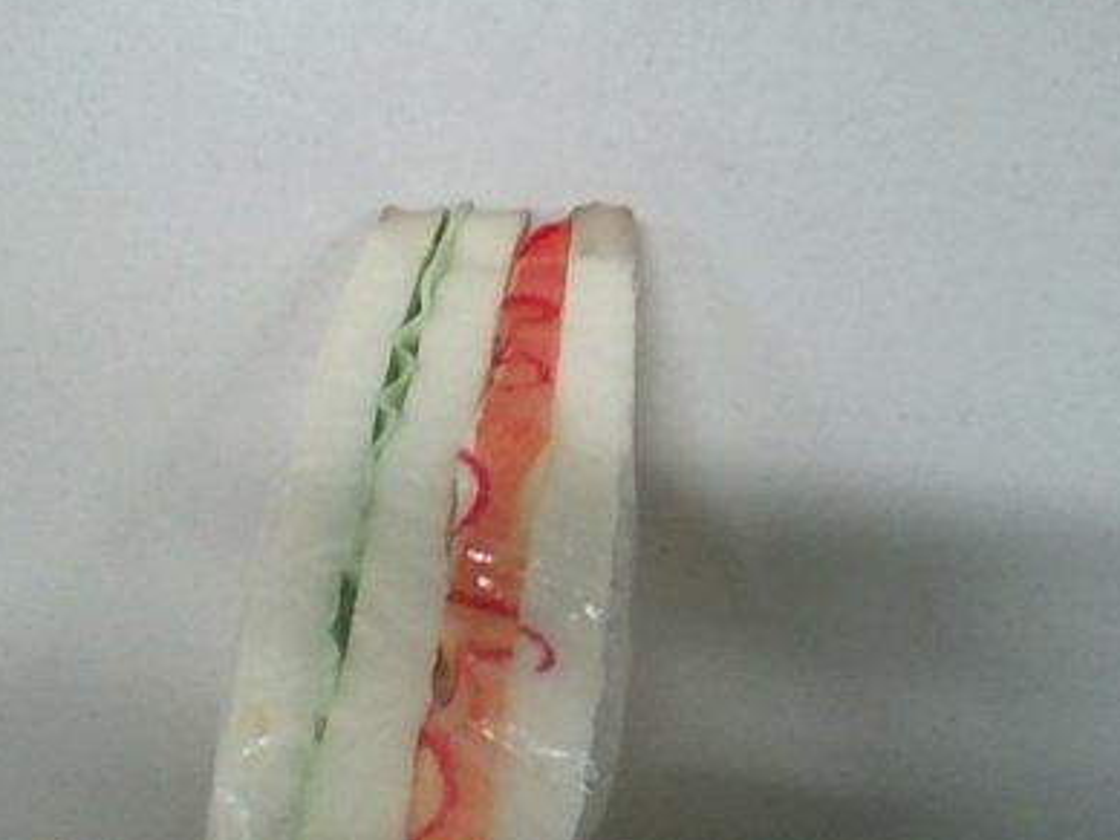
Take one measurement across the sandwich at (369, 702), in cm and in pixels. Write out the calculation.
True size ~ 5.0 cm
Endpoints: (234, 683), (616, 737)
Apparent size = sqrt((616 - 234)**2 + (737 - 683)**2) = 386 px
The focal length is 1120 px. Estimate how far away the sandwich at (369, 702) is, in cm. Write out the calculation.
Distance from the camera = focal length * true size / apparent size = 1120 * 5.0 / 386 = 14.5 cm
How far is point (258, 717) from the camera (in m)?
0.143
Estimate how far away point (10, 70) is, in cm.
20.7
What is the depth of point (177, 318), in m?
0.214
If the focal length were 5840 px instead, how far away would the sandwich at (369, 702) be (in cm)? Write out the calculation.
Distance from the camera = focal length * true size / apparent size = 5840 * 5.0 / 386 = 75.6 cm
